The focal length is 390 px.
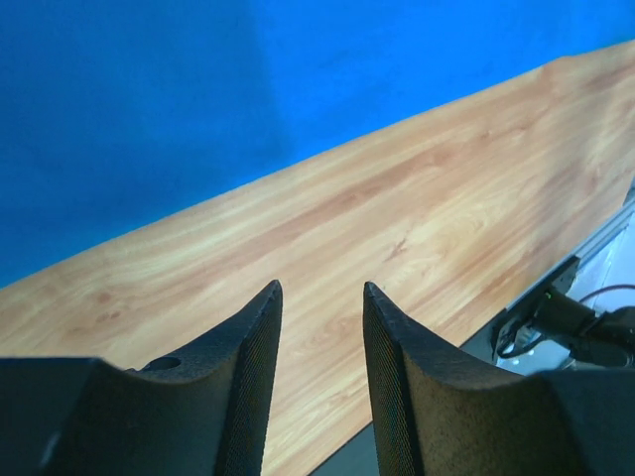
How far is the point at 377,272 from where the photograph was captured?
0.945 feet

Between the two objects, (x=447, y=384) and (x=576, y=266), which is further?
(x=576, y=266)

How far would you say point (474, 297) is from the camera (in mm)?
418

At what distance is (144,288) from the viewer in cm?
18.1

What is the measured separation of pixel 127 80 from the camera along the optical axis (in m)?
0.137

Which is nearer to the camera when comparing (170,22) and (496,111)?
(170,22)

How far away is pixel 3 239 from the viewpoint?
134mm

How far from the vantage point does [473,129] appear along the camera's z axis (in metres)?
0.284

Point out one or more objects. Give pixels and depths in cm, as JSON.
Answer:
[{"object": "shirt", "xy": [149, 109], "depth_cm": 14.5}]

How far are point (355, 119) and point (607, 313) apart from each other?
18.16 inches

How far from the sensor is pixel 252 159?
17.9 cm

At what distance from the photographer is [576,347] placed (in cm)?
47.5

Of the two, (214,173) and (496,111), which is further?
(496,111)

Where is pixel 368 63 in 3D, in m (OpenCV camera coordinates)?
(0.023, -0.090, 0.196)

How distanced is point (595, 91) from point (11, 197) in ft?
1.548

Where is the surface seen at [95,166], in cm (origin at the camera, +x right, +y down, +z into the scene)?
(-8.5, -2.8, 14.2)

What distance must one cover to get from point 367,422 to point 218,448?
0.368 m

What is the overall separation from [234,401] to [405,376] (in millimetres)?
32
